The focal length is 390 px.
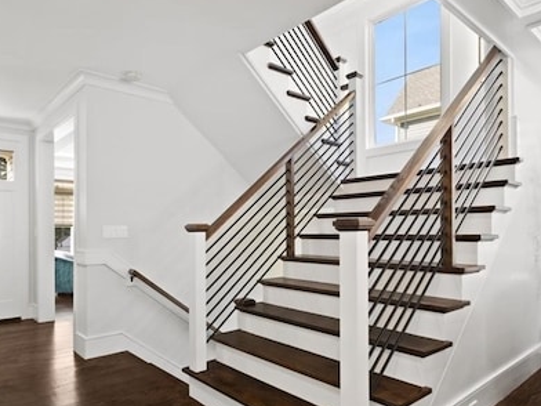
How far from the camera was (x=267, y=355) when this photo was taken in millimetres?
2344

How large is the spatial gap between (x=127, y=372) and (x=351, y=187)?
2.55 m

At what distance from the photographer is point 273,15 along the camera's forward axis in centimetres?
278

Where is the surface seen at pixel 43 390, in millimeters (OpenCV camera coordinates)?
(-1632, 1344, 2527)

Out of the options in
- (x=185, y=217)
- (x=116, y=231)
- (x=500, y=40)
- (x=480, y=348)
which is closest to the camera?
(x=480, y=348)

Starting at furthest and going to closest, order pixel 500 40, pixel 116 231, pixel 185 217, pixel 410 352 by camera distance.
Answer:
pixel 185 217
pixel 116 231
pixel 500 40
pixel 410 352

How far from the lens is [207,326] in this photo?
271 cm

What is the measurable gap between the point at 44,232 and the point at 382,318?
4.05 meters

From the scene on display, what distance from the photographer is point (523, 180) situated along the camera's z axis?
3.07m

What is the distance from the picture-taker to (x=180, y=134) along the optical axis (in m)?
4.14

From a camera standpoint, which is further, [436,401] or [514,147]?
[514,147]

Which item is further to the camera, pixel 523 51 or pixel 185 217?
pixel 185 217

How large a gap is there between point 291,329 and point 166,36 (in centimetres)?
228

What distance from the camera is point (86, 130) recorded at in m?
3.37

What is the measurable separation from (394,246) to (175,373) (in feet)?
6.95

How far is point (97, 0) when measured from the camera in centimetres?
242

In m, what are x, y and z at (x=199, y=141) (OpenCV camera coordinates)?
(-0.81, -0.67, 4.33)

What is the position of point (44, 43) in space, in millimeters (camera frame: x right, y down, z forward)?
(-1708, -1200, 2838)

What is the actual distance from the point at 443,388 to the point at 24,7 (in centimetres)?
331

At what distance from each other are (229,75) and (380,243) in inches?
73.8

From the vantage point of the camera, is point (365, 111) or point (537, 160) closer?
point (537, 160)

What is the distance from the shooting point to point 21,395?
7.95ft

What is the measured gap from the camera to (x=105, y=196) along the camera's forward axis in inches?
136
